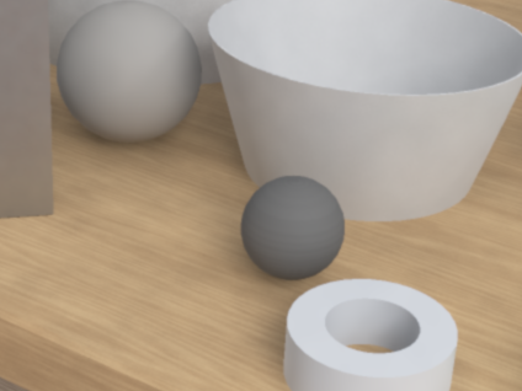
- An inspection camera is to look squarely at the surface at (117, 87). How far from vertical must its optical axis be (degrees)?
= 81
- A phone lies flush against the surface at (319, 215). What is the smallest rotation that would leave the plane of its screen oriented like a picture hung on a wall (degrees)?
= 39
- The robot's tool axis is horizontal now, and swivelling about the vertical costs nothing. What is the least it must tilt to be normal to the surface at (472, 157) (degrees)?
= 17
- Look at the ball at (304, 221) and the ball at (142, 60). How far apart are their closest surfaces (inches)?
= 3.5
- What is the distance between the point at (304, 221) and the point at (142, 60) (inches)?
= 5.1
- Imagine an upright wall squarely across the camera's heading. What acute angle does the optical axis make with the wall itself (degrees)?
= 62
